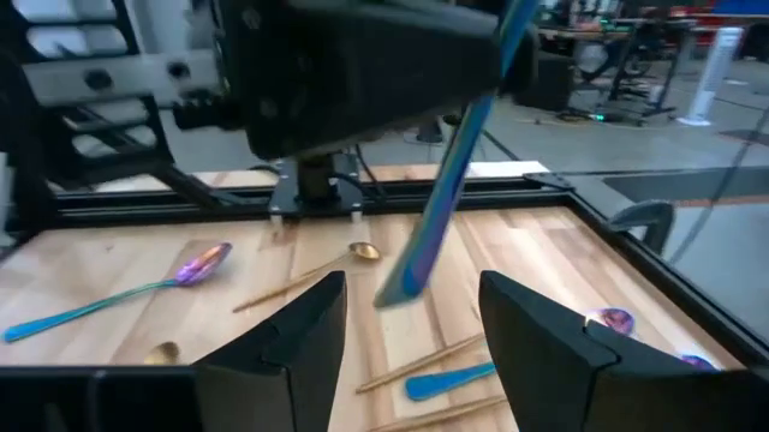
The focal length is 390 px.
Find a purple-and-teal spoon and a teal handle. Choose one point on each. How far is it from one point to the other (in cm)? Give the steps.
Purple-and-teal spoon: at (201, 265), depth ≈ 42.0 cm
Teal handle: at (425, 385), depth ≈ 30.6 cm
Difference in the image plane ≈ 24.4 cm
Depth difference = 42.0 − 30.6 = 11.4 cm
Total distance = √(difference in the image plane² + depth difference²) = √(24.4² + 11.4²) = 26.9 cm
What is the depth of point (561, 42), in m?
4.219
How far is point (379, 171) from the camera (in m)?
0.661
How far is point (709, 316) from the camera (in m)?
0.354
